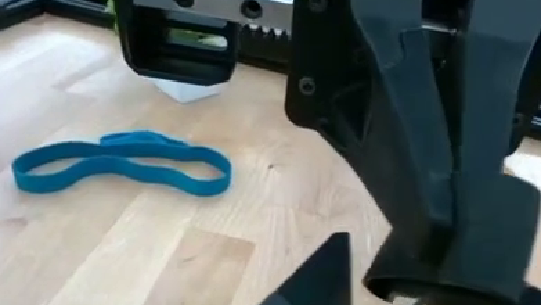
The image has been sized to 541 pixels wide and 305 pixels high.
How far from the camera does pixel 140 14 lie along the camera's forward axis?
149 mm

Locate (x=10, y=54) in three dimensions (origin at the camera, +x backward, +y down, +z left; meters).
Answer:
(-0.487, -0.095, 0.252)

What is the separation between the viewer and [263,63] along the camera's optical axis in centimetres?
54.5

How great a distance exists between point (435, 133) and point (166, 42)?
0.354 ft

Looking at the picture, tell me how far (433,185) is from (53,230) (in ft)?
0.94

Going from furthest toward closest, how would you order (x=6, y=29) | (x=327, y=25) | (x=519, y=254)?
(x=6, y=29) > (x=327, y=25) > (x=519, y=254)

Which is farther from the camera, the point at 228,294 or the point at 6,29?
the point at 6,29

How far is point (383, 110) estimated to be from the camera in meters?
0.09

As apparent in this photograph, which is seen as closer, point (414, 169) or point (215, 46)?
point (414, 169)

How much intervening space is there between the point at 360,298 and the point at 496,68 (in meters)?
0.22

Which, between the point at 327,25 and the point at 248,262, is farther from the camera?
the point at 248,262

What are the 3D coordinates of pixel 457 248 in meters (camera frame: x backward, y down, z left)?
(-0.066, 0.015, -0.029)

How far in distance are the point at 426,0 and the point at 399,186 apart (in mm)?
69

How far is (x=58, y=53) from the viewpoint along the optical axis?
505 millimetres

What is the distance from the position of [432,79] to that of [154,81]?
421mm

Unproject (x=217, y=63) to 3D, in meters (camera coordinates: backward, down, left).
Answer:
(-0.156, -0.030, 0.017)

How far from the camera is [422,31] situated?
9.5cm

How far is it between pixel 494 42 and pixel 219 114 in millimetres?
367

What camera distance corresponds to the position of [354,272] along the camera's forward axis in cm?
29.9

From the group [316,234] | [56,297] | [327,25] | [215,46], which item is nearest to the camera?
[327,25]

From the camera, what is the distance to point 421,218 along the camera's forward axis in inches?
2.80

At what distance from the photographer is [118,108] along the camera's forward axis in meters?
0.43

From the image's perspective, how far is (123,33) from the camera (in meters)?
0.15
